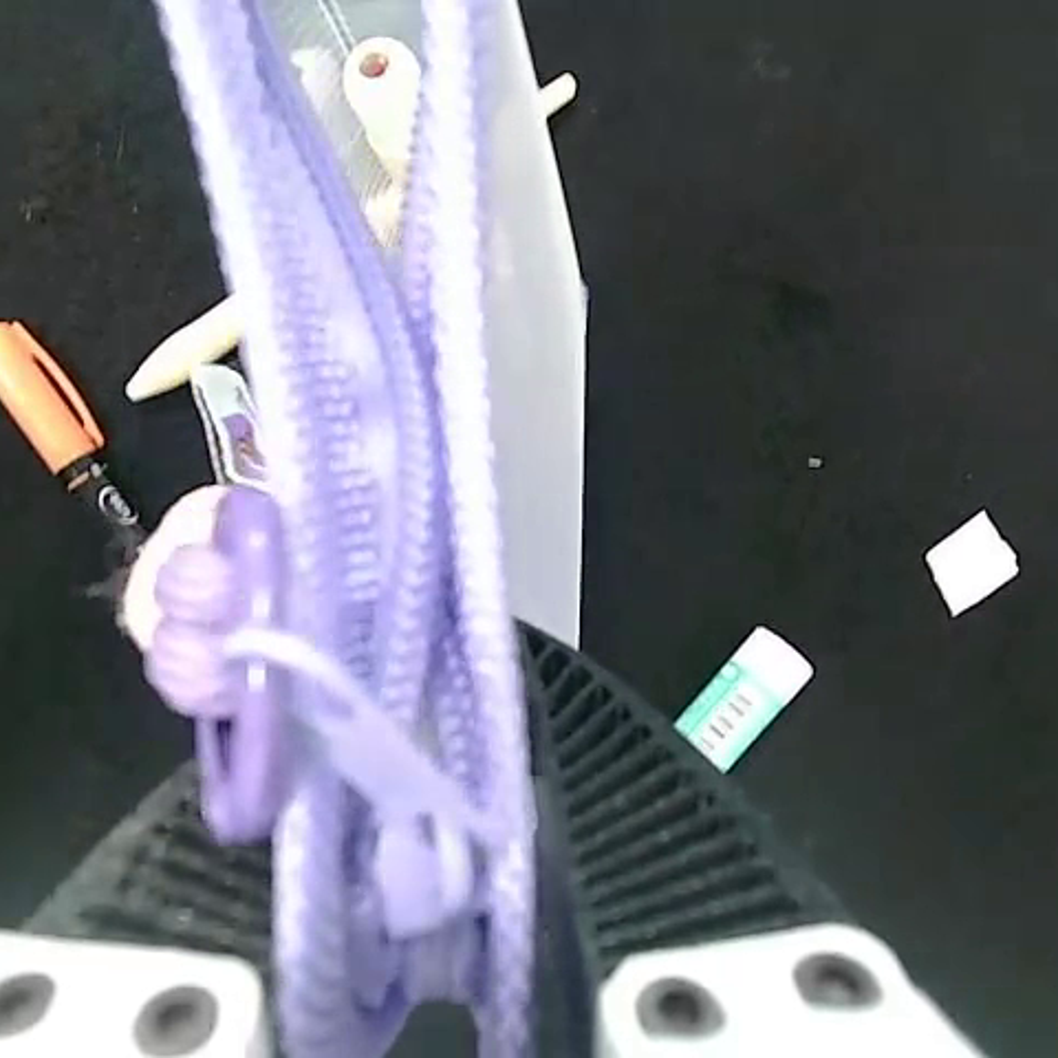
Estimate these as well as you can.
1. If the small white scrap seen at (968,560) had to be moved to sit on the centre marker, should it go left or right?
left
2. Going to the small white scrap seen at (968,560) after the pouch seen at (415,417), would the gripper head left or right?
right
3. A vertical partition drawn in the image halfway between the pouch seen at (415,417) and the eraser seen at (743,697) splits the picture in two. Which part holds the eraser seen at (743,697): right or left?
right
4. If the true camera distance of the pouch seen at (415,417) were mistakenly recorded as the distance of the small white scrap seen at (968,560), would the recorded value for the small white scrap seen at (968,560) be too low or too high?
too low
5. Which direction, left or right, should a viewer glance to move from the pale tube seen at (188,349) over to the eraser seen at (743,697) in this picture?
right
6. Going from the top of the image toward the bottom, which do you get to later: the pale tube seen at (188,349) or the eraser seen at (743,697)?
the eraser
